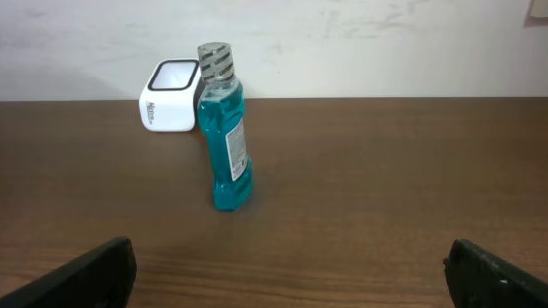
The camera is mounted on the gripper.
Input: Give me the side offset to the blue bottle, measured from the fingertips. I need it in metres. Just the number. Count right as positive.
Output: -0.062
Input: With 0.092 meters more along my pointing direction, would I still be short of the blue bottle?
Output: Yes
